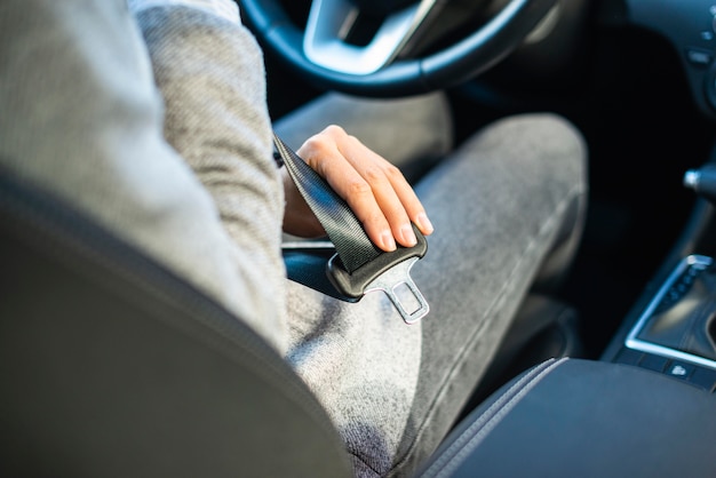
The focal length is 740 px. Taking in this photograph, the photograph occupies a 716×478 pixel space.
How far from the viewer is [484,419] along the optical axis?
0.53 metres

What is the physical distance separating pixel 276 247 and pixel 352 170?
0.19 metres

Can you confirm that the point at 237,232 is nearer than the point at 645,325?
Yes

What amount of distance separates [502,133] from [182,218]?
661mm

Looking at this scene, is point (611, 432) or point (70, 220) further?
point (611, 432)

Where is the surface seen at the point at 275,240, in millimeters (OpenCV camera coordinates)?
(-52, 1, 461)

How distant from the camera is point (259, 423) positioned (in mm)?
386

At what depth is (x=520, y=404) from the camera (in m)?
0.53

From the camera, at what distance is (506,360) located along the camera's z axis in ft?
2.79

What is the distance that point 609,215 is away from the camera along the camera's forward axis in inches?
52.0

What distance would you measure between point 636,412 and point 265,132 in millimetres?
327

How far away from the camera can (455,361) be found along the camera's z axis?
0.72 meters

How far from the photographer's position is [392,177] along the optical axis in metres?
0.64

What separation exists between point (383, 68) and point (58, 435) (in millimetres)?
656

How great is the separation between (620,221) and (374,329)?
0.80m

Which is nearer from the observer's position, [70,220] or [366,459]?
[70,220]

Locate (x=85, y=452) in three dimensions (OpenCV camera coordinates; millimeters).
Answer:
(-134, 105, 362)

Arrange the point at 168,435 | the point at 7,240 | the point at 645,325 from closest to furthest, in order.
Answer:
the point at 7,240 < the point at 168,435 < the point at 645,325

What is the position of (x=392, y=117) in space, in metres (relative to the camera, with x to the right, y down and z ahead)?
(0.05, -0.17, 1.03)

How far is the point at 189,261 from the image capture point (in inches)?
14.1

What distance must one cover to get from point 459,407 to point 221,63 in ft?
1.41

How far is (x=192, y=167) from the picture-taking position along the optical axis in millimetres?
440

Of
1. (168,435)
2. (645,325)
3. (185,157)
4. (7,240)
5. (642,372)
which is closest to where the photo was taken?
(7,240)
